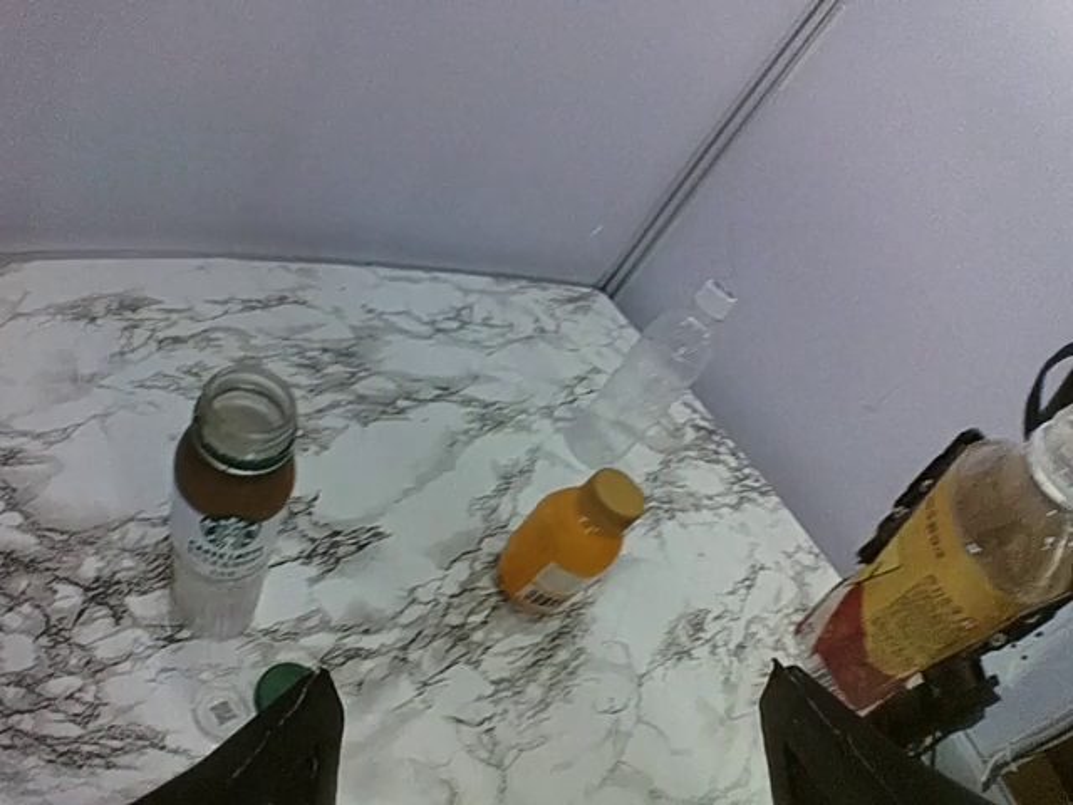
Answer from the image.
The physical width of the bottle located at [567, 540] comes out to 6 cm.
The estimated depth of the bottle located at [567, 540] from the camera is 35 cm.
